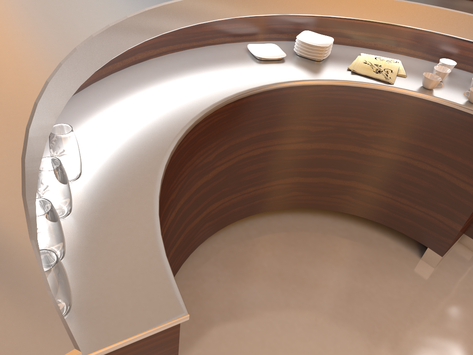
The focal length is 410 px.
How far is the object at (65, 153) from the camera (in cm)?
97.7
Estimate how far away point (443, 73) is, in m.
1.756
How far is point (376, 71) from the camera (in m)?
1.779
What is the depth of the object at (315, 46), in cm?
182.1
